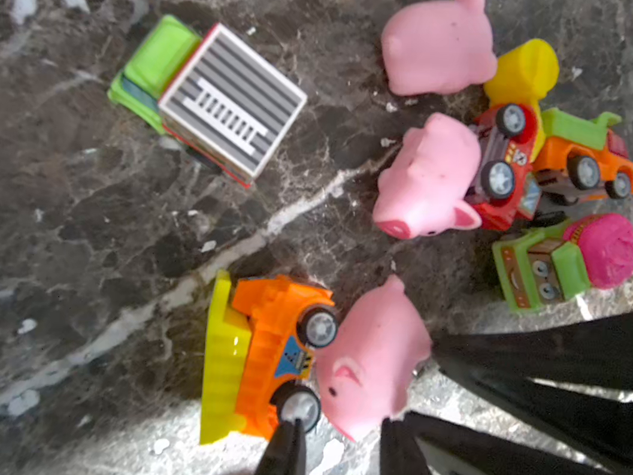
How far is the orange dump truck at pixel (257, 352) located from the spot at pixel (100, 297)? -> 5.3 cm
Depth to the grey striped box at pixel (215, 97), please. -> 10.2 cm
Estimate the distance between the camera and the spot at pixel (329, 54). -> 14.8 cm
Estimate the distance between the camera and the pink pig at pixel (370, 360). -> 13.1 cm
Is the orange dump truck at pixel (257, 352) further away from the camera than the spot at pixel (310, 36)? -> Nope
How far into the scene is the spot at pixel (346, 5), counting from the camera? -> 14.9 cm
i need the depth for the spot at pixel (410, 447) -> 8.4 cm
